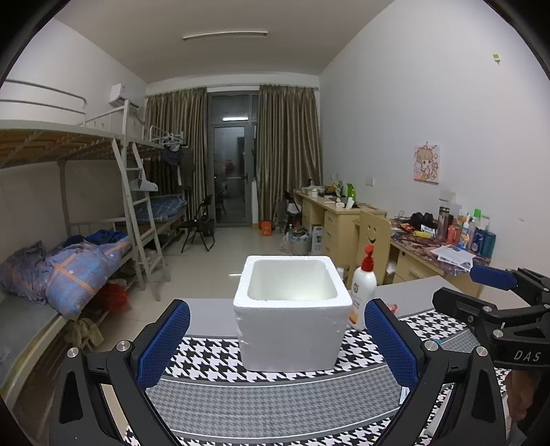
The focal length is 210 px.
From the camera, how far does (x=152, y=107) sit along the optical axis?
2.935 m

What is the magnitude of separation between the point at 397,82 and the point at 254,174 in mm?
2901

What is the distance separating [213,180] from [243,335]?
3.774 m

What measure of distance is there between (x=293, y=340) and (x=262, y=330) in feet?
0.168

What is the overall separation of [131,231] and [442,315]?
2.143 metres

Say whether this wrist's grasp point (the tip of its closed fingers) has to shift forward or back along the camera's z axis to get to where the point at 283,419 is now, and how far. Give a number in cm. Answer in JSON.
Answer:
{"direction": "forward", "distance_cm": 10.6}

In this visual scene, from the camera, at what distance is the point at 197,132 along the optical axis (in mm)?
3245

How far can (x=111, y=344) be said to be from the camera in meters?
1.031

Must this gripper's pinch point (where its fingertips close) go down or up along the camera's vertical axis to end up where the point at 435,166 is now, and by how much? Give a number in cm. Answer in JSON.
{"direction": "up", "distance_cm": 58.4}

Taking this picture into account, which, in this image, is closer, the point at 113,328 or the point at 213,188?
the point at 113,328

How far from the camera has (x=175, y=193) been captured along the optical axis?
11.419 feet

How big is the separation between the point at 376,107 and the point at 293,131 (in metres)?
1.936

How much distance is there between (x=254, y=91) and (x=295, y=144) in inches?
51.77

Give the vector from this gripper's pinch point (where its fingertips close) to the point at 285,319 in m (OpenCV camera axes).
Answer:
(0.013, 0.081, 0.157)

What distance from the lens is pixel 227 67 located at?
110.86 inches

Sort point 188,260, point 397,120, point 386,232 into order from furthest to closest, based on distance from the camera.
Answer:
point 188,260, point 397,120, point 386,232

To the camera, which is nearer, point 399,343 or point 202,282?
point 399,343

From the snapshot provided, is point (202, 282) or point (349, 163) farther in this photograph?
point (349, 163)

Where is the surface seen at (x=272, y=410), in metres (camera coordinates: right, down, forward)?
(-0.006, 0.272, 0.253)

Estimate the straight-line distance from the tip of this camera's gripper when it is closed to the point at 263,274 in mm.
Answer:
308

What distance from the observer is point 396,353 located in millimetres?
70

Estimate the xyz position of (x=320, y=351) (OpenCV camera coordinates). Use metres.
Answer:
(0.073, 0.186, 0.311)

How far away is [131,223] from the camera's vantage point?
1604 mm

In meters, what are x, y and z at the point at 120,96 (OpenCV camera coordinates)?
(-2.272, -2.075, 1.908)

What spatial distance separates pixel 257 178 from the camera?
368.8cm

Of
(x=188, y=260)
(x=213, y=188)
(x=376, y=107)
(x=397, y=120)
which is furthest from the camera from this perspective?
(x=213, y=188)

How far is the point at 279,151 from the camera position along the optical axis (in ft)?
11.701
